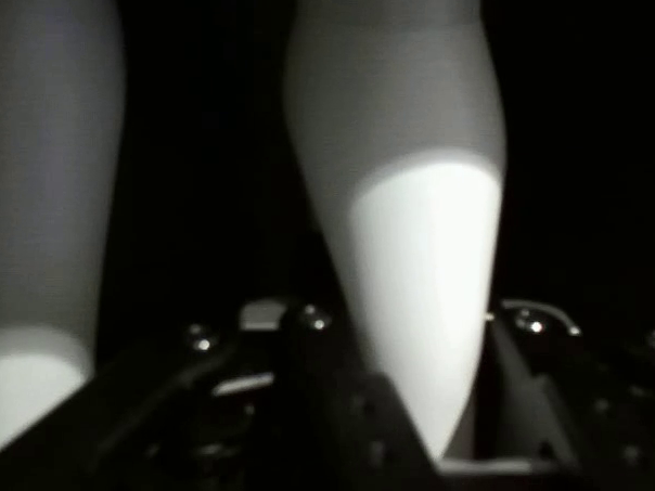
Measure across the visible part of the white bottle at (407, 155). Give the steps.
True size ≈ 3.5 cm
Edges: (300, 164), (504, 147)
Apparent size = √((504 − 300)² + (164 − 147)²) = 205 px
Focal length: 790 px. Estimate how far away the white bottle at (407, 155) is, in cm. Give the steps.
Distance from the camera = focal length × true size / apparent size = 790 × 3.5 / 205 = 13.5 cm
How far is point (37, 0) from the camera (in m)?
0.139
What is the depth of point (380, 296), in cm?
13.5
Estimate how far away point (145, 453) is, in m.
0.100
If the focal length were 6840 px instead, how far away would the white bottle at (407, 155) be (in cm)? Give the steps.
Distance from the camera = focal length × true size / apparent size = 6840 × 3.5 / 205 = 116.8 cm
